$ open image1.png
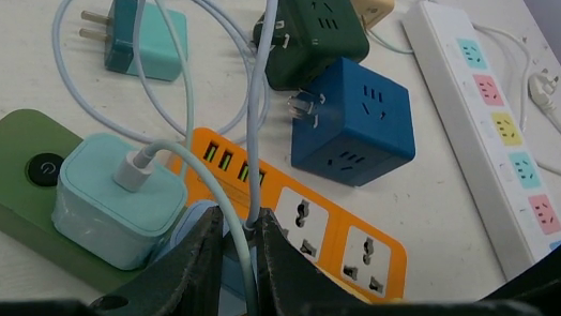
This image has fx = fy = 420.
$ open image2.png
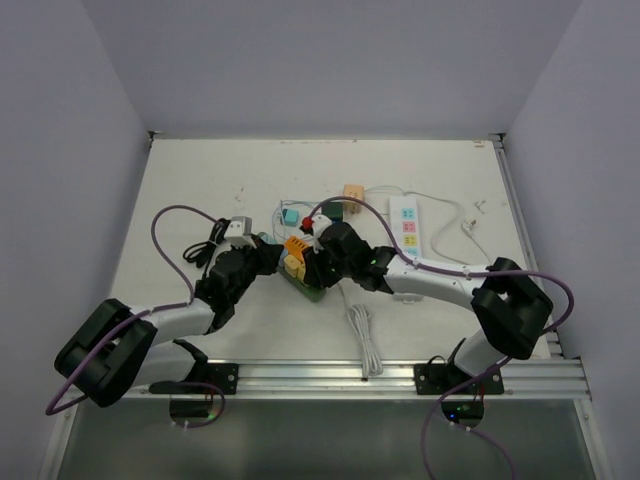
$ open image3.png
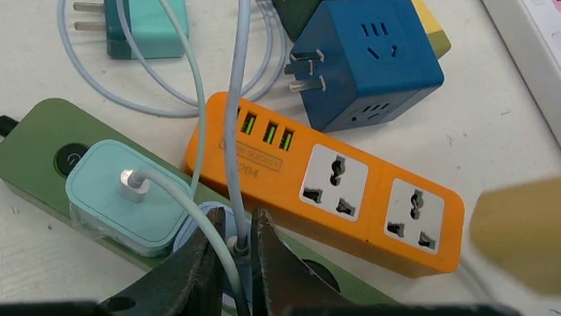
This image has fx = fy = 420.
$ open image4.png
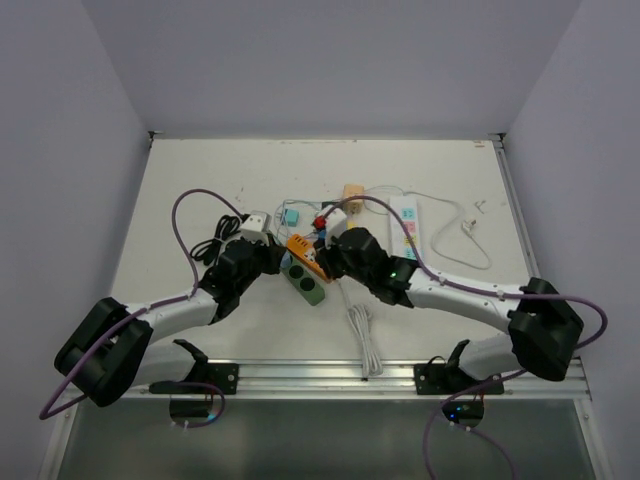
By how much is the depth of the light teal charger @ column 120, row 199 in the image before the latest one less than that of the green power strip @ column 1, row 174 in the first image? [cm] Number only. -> 2.7
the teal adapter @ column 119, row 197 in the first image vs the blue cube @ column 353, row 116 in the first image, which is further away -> blue cube
